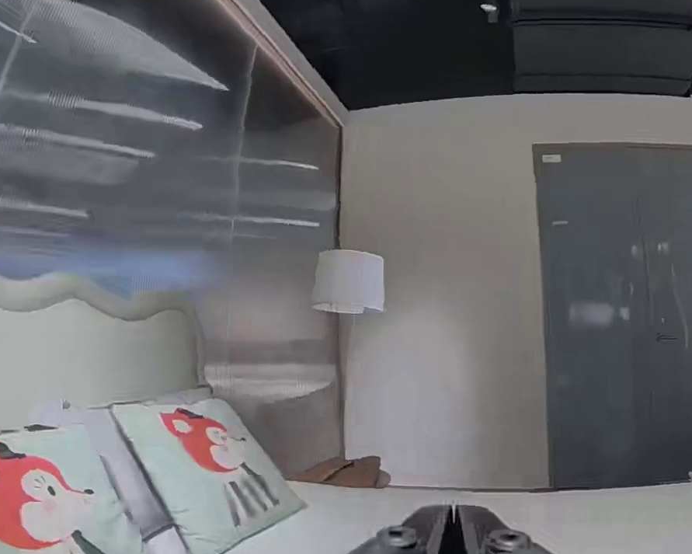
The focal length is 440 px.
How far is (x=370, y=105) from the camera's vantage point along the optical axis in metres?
3.307

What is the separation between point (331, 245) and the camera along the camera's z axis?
306.4 cm

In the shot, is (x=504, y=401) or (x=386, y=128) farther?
(x=386, y=128)

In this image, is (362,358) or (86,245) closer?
(86,245)

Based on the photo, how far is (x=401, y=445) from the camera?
276.5 centimetres

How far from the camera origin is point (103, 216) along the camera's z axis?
4.328 ft

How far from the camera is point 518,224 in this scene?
8.981ft

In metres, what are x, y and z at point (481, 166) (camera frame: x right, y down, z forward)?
(0.906, -0.779, 2.898)

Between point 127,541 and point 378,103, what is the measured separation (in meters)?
3.251

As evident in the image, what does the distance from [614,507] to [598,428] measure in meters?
1.759

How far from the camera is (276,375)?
222.1 cm

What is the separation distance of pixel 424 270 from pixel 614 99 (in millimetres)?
1877

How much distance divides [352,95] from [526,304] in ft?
6.913

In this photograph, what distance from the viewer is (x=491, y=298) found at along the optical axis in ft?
8.926

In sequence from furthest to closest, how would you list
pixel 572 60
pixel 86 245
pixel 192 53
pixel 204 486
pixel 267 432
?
1. pixel 572 60
2. pixel 267 432
3. pixel 192 53
4. pixel 86 245
5. pixel 204 486

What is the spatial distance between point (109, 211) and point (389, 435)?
7.226 ft

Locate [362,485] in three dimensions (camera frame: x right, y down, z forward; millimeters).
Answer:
(35, 812, 1616)

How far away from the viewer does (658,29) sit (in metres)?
1.912

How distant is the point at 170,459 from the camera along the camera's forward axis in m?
0.923

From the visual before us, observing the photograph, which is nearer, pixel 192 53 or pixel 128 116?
pixel 128 116

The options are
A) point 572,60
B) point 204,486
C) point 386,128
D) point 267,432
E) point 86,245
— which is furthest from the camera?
point 386,128

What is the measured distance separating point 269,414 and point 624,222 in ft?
8.035

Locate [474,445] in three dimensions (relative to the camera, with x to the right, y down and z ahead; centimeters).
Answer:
(79.1, 108.3, 259.6)
